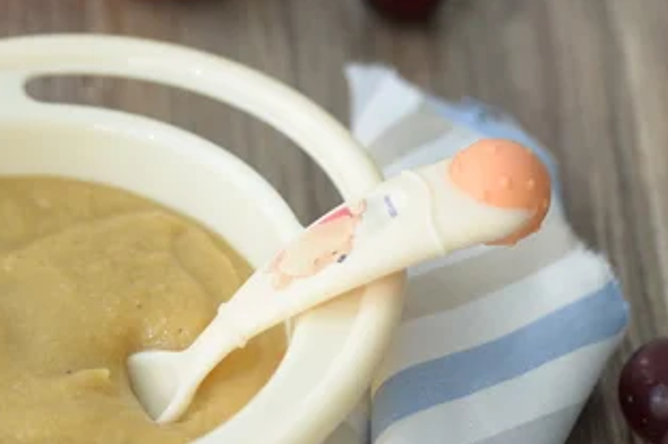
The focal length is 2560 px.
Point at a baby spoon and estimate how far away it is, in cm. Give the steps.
Location: (359, 255)
Edge pixels: (133, 383), (534, 156)
Span in the image = sqrt((534 - 133)^2 + (383 - 156)^2) = 461 px
Real span: about 9.6 cm
Depth = focal length * real span / span in the image = 2560 * 9.6 / 461 = 53.3 cm
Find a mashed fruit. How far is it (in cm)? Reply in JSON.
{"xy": [5, 331], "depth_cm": 56.3}
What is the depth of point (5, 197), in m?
0.61
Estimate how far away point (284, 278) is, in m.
0.54
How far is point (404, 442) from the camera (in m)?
0.57
